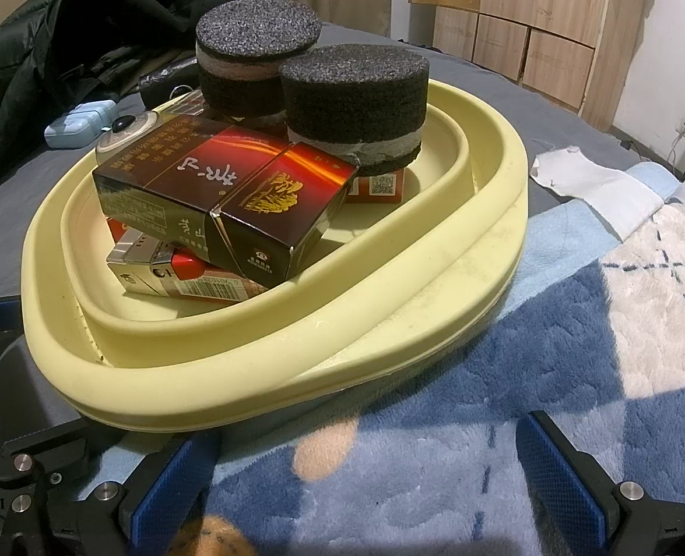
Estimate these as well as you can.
Q1. Out of pixel (x=629, y=281) and pixel (x=337, y=507), which one is the farther away?
A1. pixel (x=629, y=281)

Q2. camera to pixel (x=376, y=422) distance pls
In cm, please.
A2. 11.7

Q3. Where along the depth axis is pixel (x=612, y=498), counting from the camera? In cm, please.
A3. 5.6

Q4. How far is pixel (x=332, y=128) located from pixel (x=612, y=498)? In cm, please.
A4. 16.5

Q5. Let me check the distance from pixel (x=476, y=33) to pixel (x=337, y=507). In cm, please.
A5. 206.4

